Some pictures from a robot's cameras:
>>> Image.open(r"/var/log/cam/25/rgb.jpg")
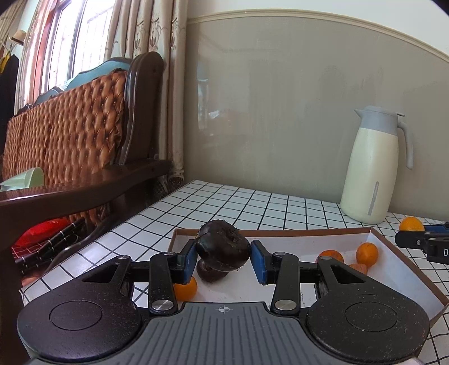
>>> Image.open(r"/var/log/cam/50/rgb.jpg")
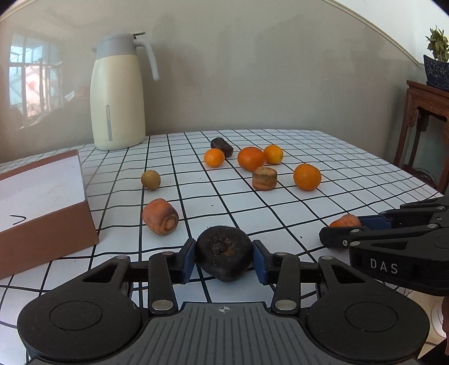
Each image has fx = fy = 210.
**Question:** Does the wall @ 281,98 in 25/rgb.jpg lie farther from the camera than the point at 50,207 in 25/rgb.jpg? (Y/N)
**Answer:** Y

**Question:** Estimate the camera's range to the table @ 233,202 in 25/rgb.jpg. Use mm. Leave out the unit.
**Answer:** 498

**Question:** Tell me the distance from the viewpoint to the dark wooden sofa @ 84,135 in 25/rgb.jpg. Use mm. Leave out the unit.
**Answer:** 524

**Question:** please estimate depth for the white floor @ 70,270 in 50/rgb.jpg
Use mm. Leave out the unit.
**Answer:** 136

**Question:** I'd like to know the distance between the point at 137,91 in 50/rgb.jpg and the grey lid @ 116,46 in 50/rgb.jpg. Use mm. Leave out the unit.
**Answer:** 122

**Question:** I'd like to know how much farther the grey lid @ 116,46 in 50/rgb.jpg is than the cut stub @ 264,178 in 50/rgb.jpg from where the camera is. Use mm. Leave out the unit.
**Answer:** 56

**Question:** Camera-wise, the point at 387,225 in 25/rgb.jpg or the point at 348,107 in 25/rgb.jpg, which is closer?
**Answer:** point at 387,225 in 25/rgb.jpg

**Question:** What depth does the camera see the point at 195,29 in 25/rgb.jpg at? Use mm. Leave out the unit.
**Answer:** 531

